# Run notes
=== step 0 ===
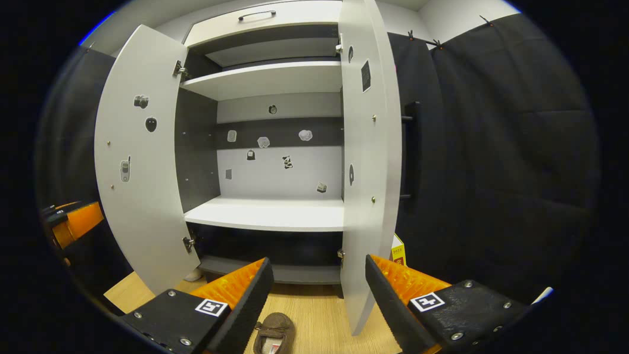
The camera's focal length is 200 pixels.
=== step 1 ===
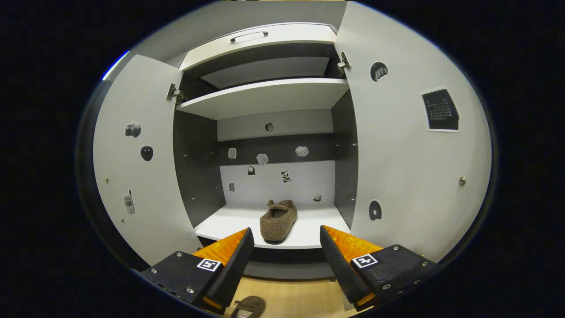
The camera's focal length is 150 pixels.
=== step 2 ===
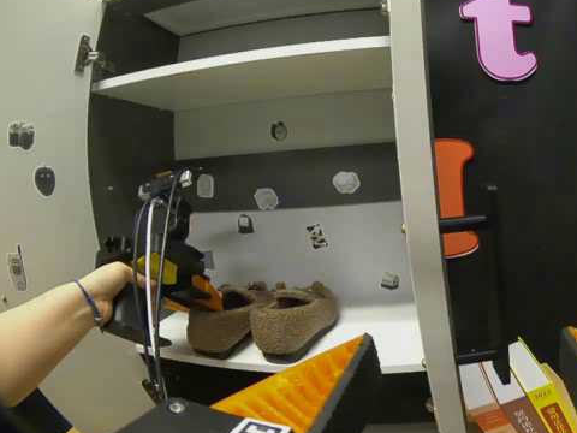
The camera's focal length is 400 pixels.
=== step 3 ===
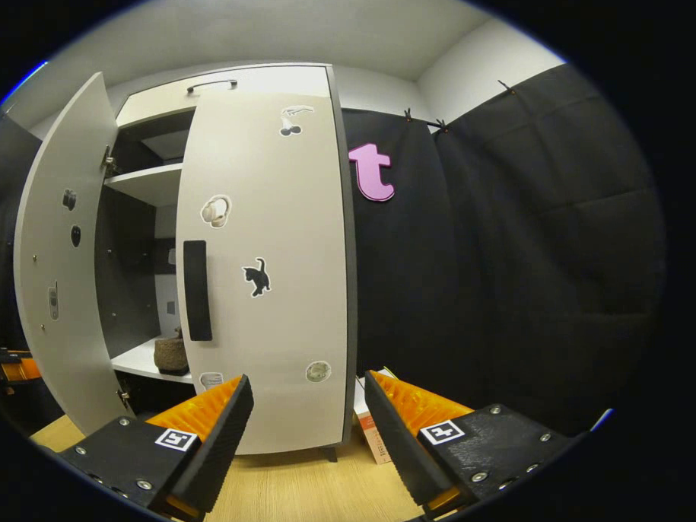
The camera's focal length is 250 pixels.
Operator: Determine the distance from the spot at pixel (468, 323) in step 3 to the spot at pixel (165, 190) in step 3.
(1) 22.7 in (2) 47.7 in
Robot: 2
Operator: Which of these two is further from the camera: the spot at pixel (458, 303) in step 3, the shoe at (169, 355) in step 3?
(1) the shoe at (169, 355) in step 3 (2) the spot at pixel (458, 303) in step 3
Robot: 2
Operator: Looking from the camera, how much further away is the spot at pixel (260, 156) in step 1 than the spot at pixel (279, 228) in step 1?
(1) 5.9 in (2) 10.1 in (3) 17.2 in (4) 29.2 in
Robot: 2
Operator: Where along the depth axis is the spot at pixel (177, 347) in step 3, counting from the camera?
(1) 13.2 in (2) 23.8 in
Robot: 1
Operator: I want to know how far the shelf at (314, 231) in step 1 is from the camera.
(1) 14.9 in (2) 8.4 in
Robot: 1
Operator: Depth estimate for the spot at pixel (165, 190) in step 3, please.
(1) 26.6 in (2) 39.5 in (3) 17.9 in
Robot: 3
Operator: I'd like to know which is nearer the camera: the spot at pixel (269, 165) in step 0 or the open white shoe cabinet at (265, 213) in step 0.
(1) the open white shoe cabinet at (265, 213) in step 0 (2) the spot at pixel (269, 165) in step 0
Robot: 1
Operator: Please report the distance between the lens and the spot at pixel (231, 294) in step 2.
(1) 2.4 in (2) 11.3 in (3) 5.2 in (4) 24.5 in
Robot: 4
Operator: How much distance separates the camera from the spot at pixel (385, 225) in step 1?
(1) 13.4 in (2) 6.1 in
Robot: 2
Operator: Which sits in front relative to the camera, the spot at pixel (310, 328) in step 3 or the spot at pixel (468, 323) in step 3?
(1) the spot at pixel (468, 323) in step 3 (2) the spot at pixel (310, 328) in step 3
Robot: 2
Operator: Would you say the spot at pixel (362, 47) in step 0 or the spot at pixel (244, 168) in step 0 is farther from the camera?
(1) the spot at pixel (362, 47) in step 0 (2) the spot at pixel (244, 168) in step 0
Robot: 2
